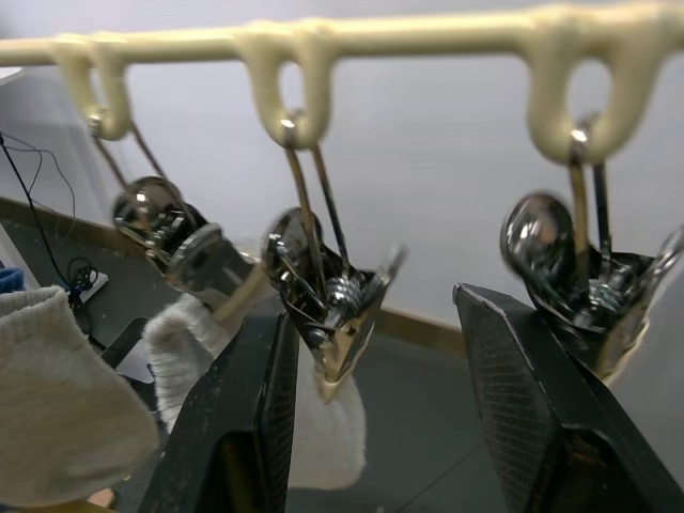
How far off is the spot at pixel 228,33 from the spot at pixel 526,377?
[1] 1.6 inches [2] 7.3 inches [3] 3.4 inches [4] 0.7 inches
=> 3
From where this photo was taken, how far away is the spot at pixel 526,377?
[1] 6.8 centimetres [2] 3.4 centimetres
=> 1
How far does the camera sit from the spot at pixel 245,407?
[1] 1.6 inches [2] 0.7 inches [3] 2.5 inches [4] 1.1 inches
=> 3
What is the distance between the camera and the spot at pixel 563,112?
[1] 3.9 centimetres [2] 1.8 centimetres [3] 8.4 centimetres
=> 3
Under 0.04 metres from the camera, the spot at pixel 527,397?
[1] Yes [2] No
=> 2
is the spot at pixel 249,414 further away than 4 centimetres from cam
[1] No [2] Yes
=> 2
